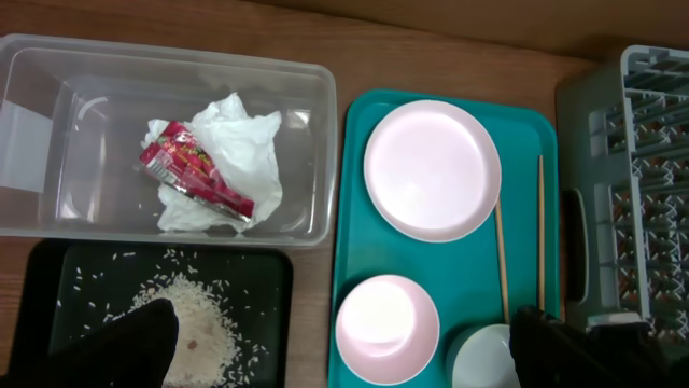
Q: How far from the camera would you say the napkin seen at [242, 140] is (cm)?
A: 42.0 cm.
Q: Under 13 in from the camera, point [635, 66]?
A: No.
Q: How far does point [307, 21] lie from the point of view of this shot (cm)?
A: It's 47.8 cm away.
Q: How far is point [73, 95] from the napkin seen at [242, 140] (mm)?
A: Around 201 mm, point to point.
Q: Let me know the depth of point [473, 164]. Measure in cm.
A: Somewhere near 48.3 cm.
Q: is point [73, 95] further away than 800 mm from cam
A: No.
